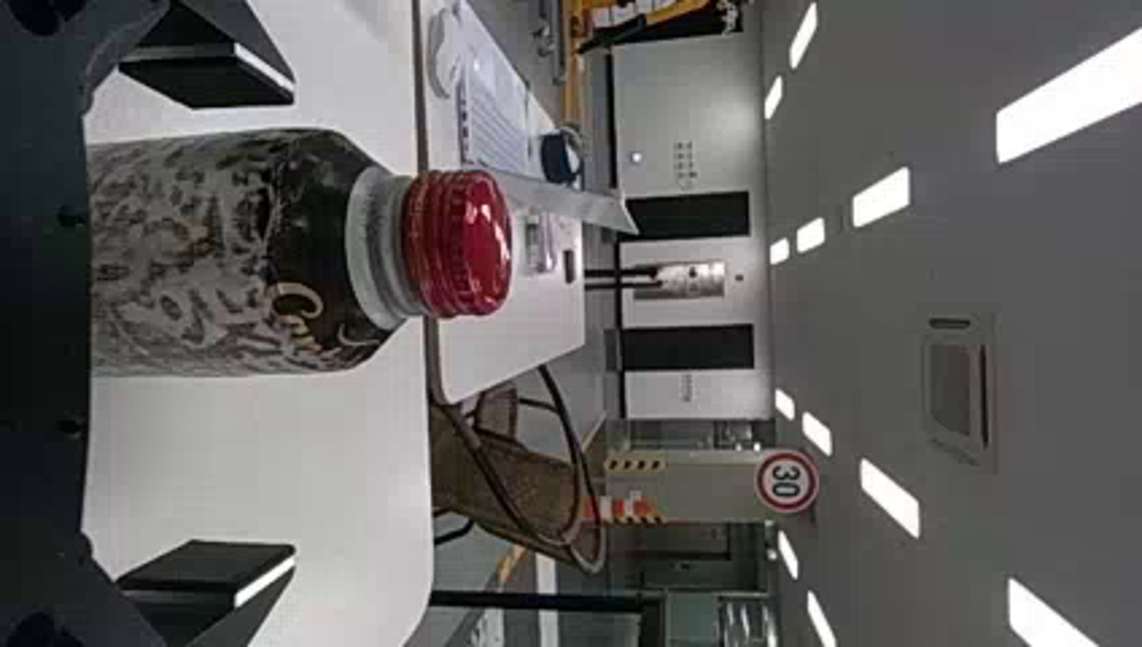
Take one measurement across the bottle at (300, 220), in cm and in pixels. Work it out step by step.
True size ~ 6.1 cm
Endpoints: (299, 130), (302, 372)
Apparent size = sqrt((302 - 299)**2 + (372 - 130)**2) = 242 px
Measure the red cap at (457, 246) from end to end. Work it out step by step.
True size ~ 3.6 cm
Endpoints: (457, 173), (457, 314)
Apparent size = 314 - 173 = 141 px
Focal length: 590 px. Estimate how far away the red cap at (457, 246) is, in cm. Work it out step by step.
Depth = focal length * true size / apparent size = 590 * 3.6 / 141 = 15.1 cm
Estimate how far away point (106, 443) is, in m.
0.19
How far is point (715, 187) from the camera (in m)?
7.70
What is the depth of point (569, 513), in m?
1.37
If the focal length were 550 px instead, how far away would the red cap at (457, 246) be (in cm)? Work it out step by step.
Depth = focal length * true size / apparent size = 550 * 3.6 / 141 = 14.0 cm
